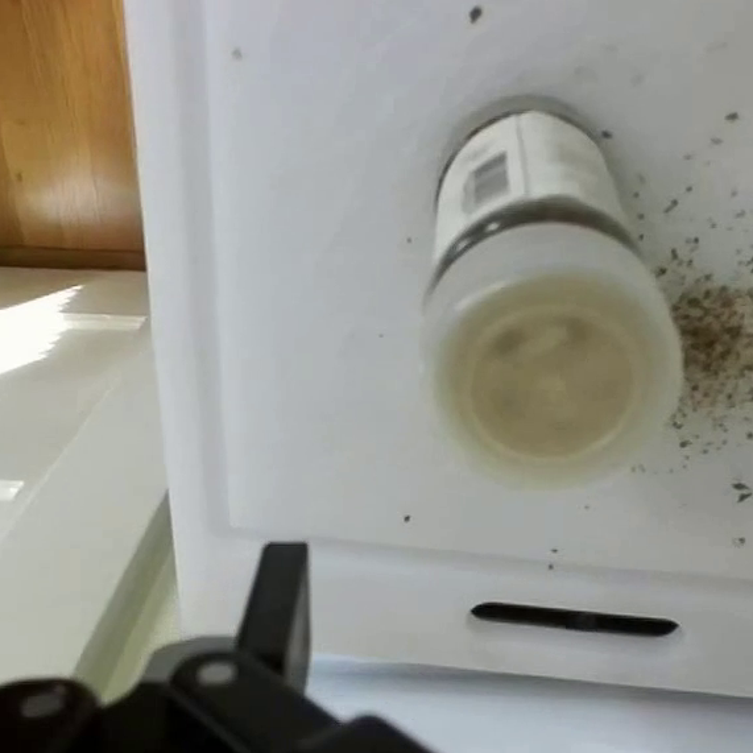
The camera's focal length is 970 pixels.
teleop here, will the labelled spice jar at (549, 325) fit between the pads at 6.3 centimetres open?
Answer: Yes
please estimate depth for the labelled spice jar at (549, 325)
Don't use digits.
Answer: Sixteen centimetres
